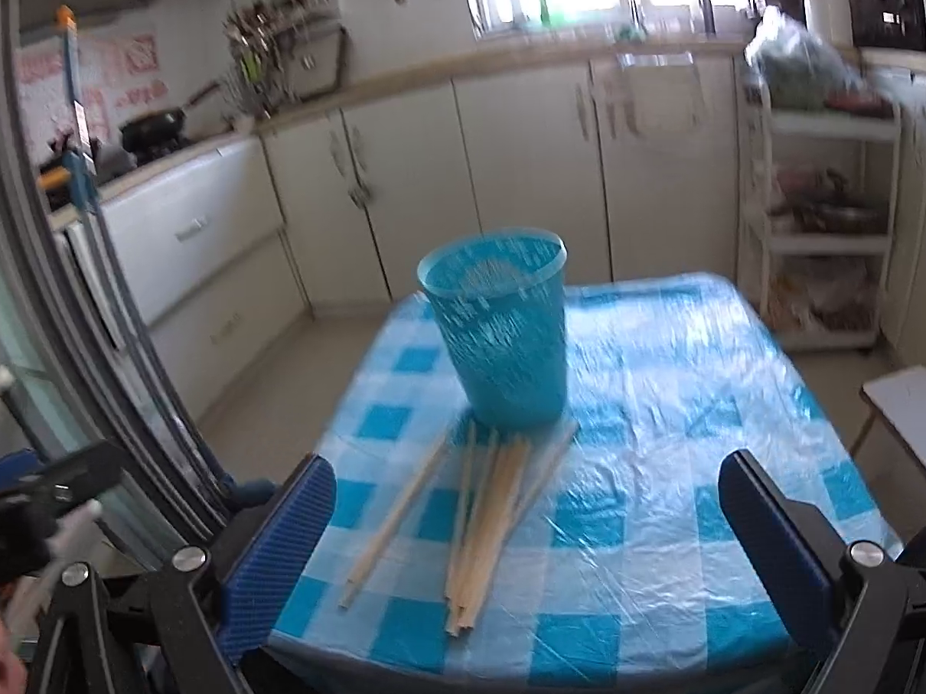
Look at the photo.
Physically, the basket at (495,289) is about 182 millimeters in length.
The camera is separated from the white stool at (903,393) by 609 millimeters.
distance from the white stool at (903,393) to the basket at (495,289) is roughly 732 millimeters
The camera depth at the blue-and-white checked cloth at (627,614) is 255 millimeters.
